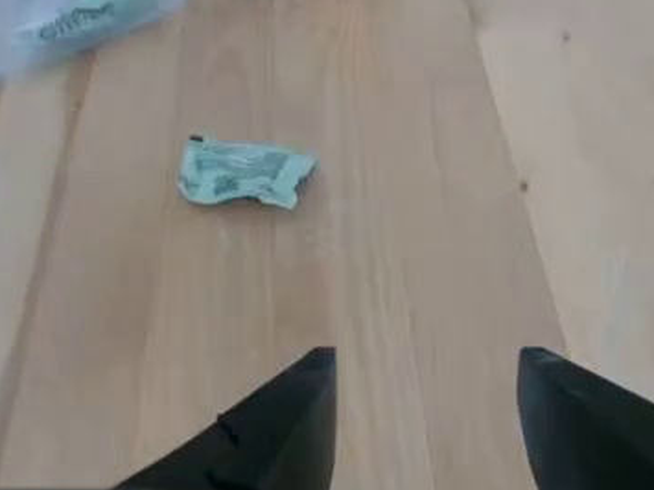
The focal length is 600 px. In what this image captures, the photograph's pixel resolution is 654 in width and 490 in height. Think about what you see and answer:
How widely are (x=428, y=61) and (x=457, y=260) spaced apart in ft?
0.340

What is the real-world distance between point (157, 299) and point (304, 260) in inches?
2.20

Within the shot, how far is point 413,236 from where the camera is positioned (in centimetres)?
21.4

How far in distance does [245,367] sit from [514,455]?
90 mm

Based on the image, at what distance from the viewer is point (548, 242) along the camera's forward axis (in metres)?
0.202

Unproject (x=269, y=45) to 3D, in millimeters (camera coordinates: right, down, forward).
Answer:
(-27, -95, 291)

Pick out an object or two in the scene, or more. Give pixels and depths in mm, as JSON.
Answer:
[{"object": "bin", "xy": [24, 0], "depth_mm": 323}, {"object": "sachet", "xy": [244, 174], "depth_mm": 242}]

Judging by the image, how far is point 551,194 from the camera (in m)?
0.212

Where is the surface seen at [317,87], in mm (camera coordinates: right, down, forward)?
(-3, -70, 268)

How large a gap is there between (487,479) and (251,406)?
0.364 feet

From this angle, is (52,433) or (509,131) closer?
(52,433)

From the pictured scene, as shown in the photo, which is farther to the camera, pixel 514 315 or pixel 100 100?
pixel 100 100

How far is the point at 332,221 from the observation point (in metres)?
0.225

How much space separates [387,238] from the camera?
216 millimetres

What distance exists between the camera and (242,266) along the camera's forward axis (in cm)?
22.3

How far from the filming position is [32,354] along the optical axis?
22.1 cm

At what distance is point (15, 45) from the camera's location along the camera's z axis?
334 mm
